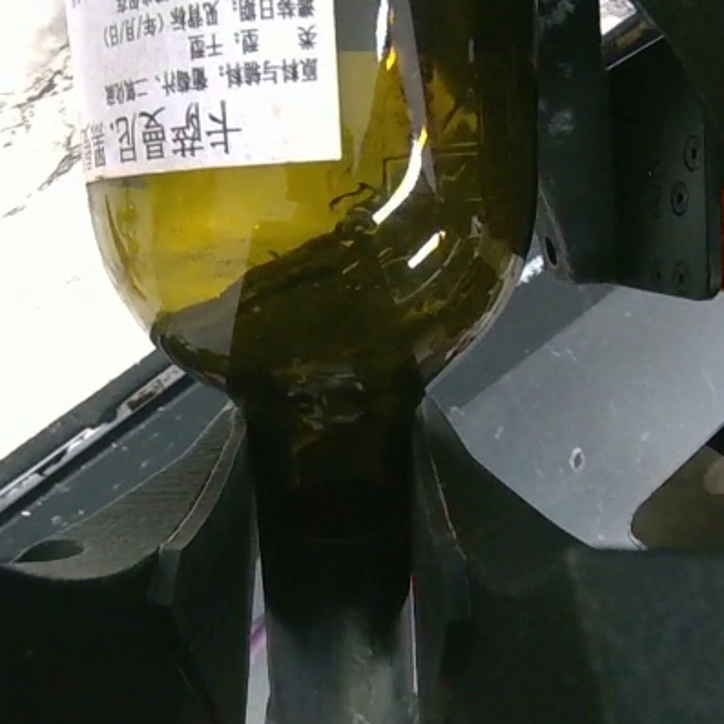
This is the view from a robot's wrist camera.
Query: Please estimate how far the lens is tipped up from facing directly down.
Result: Around 48 degrees
